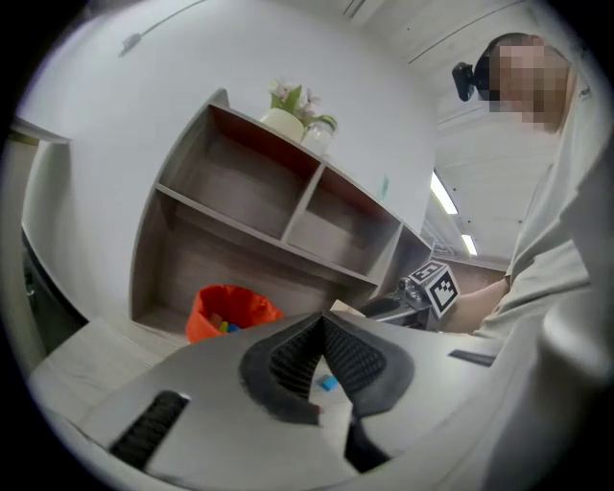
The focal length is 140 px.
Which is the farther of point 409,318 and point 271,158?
point 271,158

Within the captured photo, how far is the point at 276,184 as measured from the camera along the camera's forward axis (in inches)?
15.79

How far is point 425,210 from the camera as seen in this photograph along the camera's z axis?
67.1 centimetres

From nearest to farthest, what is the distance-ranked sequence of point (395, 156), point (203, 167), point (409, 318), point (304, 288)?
point (409, 318) < point (203, 167) < point (304, 288) < point (395, 156)

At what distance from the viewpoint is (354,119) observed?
0.469 m

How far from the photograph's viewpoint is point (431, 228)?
2885 millimetres

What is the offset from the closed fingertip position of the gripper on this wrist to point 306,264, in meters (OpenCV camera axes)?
(-0.027, 0.014, 0.337)

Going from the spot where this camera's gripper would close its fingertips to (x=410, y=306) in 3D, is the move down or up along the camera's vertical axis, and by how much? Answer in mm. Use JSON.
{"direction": "down", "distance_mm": 54}

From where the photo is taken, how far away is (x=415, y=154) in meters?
0.615

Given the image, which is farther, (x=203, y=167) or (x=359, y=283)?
(x=359, y=283)

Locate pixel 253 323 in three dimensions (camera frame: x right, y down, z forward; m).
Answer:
(-0.149, 0.206, 0.324)

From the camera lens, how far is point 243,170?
1.191 feet

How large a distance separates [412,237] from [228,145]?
2.263ft

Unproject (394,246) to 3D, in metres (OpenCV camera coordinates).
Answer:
(0.257, 0.014, 0.417)

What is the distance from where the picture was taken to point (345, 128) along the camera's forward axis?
0.460 m

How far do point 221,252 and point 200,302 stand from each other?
206mm

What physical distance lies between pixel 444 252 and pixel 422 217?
164.12 inches

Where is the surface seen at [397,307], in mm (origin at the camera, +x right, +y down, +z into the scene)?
(150, 115, 222)

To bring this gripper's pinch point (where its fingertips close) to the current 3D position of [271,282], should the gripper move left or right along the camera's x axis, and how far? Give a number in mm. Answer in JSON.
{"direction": "left", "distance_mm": 132}

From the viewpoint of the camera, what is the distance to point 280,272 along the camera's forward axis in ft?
1.415

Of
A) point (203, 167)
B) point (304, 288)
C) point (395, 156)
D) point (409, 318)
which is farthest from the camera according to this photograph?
point (395, 156)

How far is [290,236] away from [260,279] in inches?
7.86

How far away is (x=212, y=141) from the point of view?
309 millimetres

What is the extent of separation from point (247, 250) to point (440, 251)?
493.4cm

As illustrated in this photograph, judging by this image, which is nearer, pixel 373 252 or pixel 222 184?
pixel 222 184

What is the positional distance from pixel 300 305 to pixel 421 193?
0.806m

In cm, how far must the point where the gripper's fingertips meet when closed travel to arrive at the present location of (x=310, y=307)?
40.9
